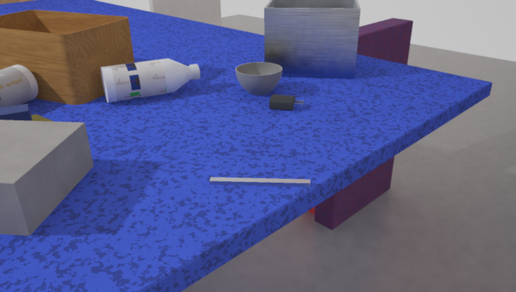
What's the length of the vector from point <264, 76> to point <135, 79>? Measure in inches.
9
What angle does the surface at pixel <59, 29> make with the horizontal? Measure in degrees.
90
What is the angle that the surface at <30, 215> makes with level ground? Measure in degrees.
90
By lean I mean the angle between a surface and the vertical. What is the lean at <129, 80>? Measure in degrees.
20
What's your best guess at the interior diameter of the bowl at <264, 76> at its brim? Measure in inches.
3
